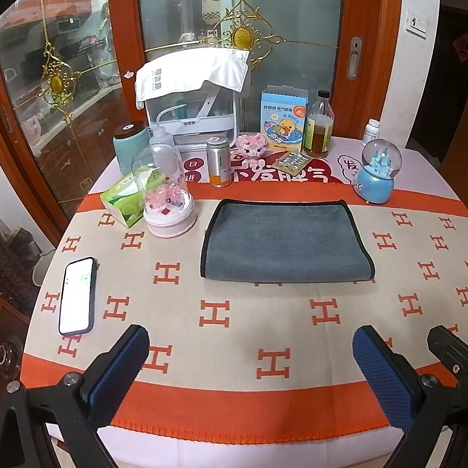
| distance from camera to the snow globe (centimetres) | 47.6 |
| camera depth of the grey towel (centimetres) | 43.6 |
